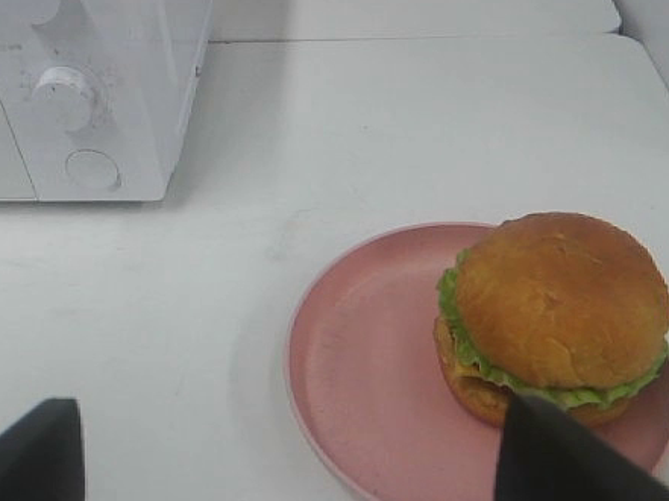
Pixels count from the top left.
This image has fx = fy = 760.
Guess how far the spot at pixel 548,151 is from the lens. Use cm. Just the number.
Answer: 60
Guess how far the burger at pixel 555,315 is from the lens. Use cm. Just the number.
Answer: 36
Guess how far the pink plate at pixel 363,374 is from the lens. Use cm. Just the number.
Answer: 44
